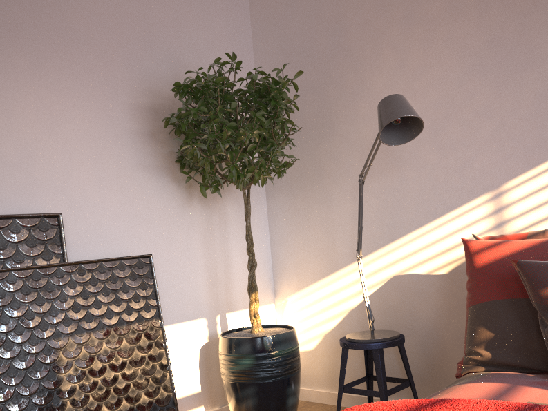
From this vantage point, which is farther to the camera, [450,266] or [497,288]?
[450,266]

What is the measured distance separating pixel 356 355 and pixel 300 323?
44 centimetres

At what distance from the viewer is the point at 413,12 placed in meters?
3.26

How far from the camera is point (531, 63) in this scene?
287 centimetres

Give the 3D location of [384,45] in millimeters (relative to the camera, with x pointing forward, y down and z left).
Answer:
(3378, -861, -596)

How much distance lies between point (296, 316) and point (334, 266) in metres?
0.44

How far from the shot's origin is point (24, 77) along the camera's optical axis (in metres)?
2.84

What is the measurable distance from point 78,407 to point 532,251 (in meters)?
1.98

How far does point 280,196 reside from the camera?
389 centimetres

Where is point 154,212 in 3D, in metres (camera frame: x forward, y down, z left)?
(3.30, 0.04, 0.65)

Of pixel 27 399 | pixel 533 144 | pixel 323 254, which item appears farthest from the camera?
pixel 323 254

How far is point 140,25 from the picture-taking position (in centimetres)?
337

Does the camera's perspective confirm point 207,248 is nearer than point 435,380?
No

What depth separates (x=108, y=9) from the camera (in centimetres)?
323

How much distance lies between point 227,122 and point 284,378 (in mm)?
1320

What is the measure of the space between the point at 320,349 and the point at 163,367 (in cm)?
112

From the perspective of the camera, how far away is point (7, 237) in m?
2.61

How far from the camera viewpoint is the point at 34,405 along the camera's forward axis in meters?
2.46

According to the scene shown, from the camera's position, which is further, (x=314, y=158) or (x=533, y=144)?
(x=314, y=158)

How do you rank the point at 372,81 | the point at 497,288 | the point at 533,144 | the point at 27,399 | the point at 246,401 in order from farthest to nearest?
the point at 372,81
the point at 246,401
the point at 533,144
the point at 27,399
the point at 497,288

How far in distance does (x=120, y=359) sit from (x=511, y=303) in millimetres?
1717

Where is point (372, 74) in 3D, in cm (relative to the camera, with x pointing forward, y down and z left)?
(343, -71, -54)

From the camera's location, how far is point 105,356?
9.00ft
